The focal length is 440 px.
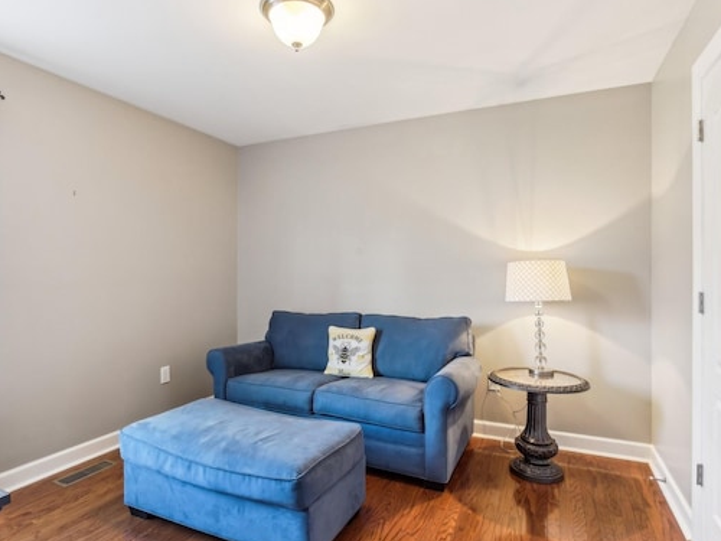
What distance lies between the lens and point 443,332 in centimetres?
309

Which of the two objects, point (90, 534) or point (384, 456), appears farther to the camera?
point (384, 456)

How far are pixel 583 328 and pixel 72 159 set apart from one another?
11.7 feet

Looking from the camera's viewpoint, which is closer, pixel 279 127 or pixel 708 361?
pixel 708 361

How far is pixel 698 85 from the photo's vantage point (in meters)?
1.99

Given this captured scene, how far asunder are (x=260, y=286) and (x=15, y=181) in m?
2.13

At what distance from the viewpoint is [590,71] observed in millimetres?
2766

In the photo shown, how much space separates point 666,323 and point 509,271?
0.87 metres

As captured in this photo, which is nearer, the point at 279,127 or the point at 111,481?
the point at 111,481

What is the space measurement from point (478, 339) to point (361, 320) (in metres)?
0.89

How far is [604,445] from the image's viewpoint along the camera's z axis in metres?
3.07

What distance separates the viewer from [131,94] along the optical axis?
2.98m

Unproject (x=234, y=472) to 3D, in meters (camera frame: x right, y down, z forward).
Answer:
(-0.52, 0.83, 1.84)

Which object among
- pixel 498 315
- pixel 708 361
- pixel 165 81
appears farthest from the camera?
pixel 498 315

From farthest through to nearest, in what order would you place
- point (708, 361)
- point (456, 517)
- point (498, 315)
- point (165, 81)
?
point (498, 315) → point (165, 81) → point (456, 517) → point (708, 361)

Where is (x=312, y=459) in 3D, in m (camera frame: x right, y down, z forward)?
(-0.20, 0.77, 1.84)

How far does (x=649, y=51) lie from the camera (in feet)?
8.24

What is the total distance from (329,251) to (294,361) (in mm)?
1004

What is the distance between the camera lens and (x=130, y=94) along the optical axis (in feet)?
9.79

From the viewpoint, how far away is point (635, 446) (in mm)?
2999

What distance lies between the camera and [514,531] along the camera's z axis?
2150 mm

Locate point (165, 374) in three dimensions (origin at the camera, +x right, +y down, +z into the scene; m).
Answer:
(-1.54, 0.82, 3.47)

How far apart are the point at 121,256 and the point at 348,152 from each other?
199 centimetres
